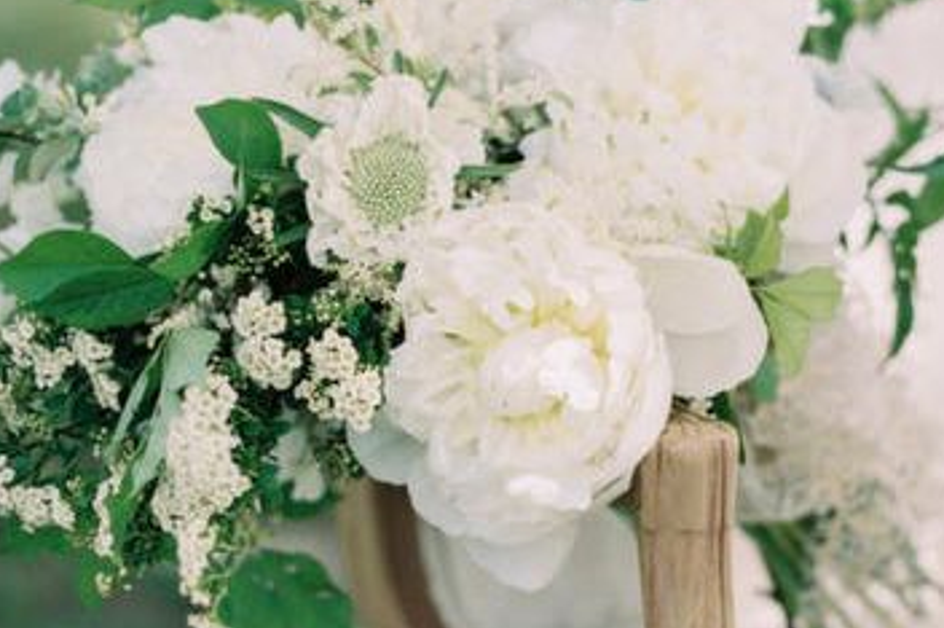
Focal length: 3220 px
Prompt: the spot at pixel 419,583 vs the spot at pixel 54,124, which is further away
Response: The spot at pixel 419,583

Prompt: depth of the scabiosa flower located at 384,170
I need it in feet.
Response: 3.8 feet

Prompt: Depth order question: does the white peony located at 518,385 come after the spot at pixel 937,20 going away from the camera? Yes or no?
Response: No

